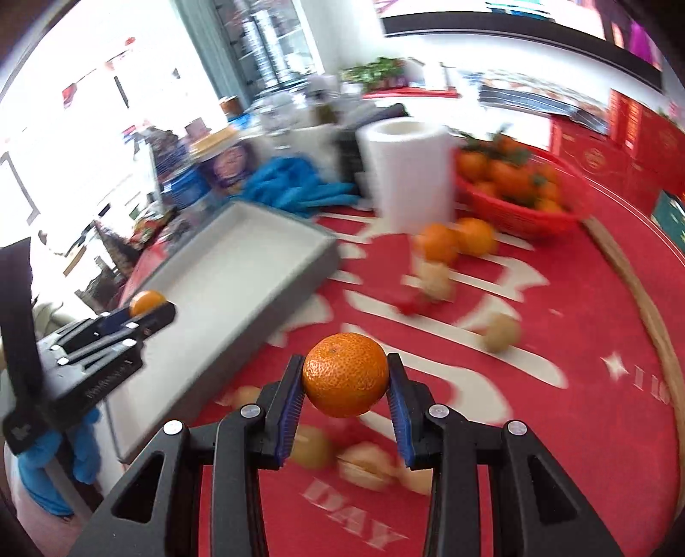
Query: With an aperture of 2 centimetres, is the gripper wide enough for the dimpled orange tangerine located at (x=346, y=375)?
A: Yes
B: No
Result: B
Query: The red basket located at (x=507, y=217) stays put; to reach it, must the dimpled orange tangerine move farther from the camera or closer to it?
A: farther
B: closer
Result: A
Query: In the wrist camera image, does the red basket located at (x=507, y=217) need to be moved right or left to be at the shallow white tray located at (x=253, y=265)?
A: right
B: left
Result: B
